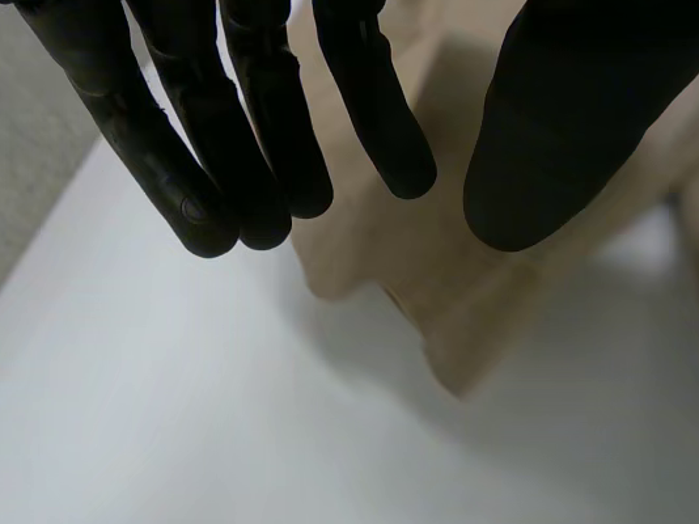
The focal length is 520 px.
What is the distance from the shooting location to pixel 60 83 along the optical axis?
52.4 cm

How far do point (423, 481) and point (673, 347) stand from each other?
0.081m

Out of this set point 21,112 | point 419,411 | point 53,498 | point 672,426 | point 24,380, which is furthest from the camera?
point 21,112

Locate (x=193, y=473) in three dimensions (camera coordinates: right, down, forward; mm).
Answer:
(-69, 93, 222)

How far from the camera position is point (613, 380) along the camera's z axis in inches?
5.52

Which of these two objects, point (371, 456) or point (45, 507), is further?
point (45, 507)

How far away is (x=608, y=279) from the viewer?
6.07 inches

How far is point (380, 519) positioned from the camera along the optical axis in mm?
163

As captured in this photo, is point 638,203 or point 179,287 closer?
point 638,203

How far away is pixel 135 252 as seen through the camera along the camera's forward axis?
0.359m

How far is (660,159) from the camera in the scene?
0.154m

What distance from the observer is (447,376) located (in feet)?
0.557

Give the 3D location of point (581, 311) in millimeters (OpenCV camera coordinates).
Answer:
(69, 15, 154)

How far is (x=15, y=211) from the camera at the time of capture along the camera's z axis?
1.769 feet

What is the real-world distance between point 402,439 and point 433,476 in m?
0.016

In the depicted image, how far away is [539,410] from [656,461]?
0.100 ft

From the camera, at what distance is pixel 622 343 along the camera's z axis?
0.143 meters

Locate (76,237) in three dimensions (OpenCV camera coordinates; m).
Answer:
(-0.245, -0.022, 0.452)

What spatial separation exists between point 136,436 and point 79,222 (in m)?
0.284

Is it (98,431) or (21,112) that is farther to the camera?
(21,112)

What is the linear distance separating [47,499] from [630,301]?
30.8 cm

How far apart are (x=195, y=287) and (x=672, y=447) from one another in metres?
0.234

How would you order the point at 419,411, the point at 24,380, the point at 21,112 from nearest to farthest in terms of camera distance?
the point at 419,411 → the point at 24,380 → the point at 21,112
